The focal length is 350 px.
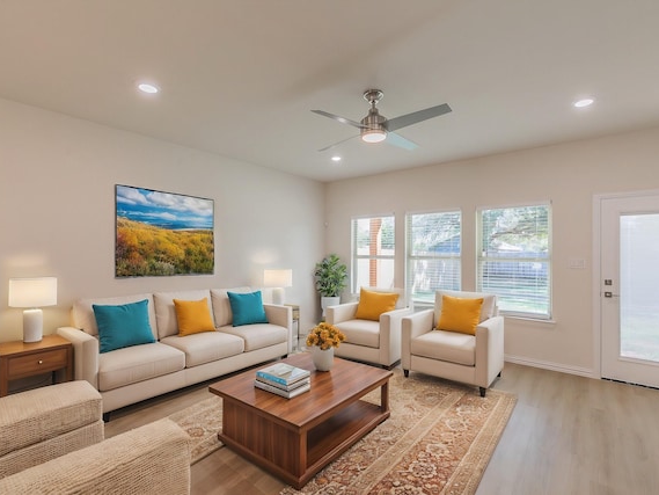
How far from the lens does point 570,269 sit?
3950 millimetres

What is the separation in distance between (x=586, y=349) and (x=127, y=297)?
5.02 metres

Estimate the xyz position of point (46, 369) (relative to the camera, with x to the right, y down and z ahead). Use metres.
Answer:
(-2.24, 0.97, 2.82)

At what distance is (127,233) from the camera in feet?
12.5

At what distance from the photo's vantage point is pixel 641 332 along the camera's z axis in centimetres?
353

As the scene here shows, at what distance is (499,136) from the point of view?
380 cm

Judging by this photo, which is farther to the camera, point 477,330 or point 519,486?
point 477,330

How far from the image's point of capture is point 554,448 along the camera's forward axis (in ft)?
7.94

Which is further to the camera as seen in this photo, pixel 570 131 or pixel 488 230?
pixel 488 230

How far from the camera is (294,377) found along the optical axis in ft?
8.06

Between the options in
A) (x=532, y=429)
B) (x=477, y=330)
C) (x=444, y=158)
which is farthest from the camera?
(x=444, y=158)

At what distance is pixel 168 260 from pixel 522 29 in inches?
157

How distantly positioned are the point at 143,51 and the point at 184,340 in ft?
8.50

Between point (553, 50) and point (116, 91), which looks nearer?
point (553, 50)

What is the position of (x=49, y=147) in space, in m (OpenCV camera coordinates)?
(-2.61, -0.93, 3.30)

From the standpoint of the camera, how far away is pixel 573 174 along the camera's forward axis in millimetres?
3922

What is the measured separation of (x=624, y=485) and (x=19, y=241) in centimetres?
488

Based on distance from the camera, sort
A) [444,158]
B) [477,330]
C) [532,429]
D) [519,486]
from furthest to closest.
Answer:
[444,158]
[477,330]
[532,429]
[519,486]

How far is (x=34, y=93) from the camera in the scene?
2.94m

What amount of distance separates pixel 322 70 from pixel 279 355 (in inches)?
126

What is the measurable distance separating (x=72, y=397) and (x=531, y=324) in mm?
4524

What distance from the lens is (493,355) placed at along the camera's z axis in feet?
11.1

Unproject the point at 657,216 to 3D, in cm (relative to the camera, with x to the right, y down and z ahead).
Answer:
(338, -32, 347)
